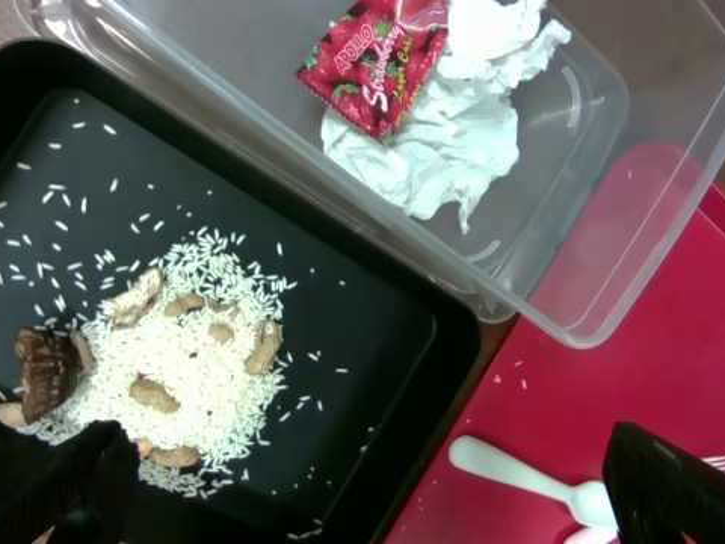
Locate a red snack wrapper with one point.
=> (x=373, y=68)
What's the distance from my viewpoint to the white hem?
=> no white hem visible
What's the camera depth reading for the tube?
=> not in frame
The surface at (x=289, y=331) is how far from the surface at (x=600, y=59)?
=> approximately 26.1 cm
